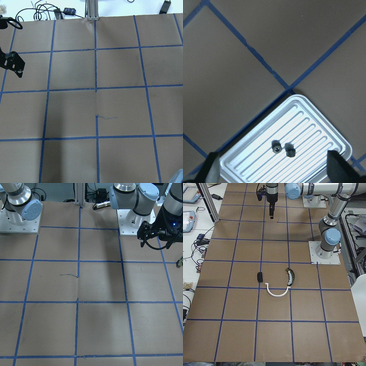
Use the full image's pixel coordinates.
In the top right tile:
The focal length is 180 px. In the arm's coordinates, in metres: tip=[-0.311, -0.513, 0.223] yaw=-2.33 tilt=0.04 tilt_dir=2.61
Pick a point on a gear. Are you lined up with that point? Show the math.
Gear: at (276, 146)
Going straight down, the gripper lands at: (263, 102)
Error right in the image ≈ 0.026 m
Error up in the image ≈ -0.096 m
Image right, in the arm's axes = (cos(yaw), sin(yaw)) = (cos(-2.33), sin(-2.33)) = (-0.688, -0.725)
Image up, in the arm's axes = (-sin(yaw), cos(yaw)) = (0.725, -0.688)
Move = error right · image right + error up · image up = 0.026 · (-0.688, -0.725) + (-0.096) · (0.725, -0.688) = (-0.087, 0.047) m
Goal = tip + move = (-0.311, -0.513) + (-0.087, 0.047) = (-0.398, -0.466) m
Length of the move = √((-0.087)² + 0.047²) = 0.099 m
Lined up (within 0.02 m)? 0.099 ≥ 0.02, so no
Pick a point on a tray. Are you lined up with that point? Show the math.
Tray: at (299, 114)
Going straight down, the gripper lands at: (263, 102)
Error right in the image ≈ 0.077 m
Error up in the image ≈ -0.027 m
Image right, in the arm's axes = (cos(yaw), sin(yaw)) = (cos(-2.33), sin(-2.33)) = (-0.688, -0.725)
Image up, in the arm's axes = (-sin(yaw), cos(yaw)) = (0.725, -0.688)
Move = error right · image right + error up · image up = 0.077 · (-0.688, -0.725) + (-0.027) · (0.725, -0.688) = (-0.073, -0.037) m
Goal = tip + move = (-0.311, -0.513) + (-0.073, -0.037) = (-0.384, -0.550) m
Length of the move = √((-0.073)² + (-0.037)²) = 0.082 m
Lined up (within 0.02 m)? 0.082 ≥ 0.02, so no
